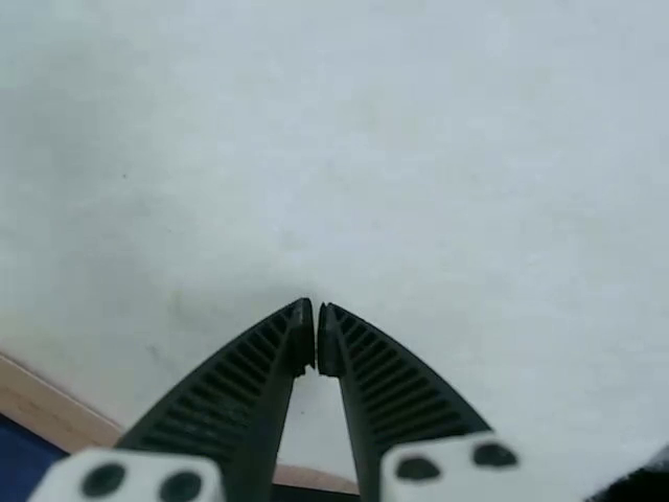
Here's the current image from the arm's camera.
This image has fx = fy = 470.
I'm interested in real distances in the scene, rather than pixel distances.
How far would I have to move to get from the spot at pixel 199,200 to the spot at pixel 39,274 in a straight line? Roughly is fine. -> 5 cm
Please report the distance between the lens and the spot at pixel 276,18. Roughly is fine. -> 11 cm
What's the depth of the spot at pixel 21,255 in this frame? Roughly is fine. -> 13 cm
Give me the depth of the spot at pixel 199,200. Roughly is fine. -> 13 cm
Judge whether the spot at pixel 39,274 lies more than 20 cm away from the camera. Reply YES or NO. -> NO
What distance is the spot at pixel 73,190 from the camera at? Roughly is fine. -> 12 cm
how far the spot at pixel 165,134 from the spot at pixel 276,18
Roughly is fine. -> 4 cm
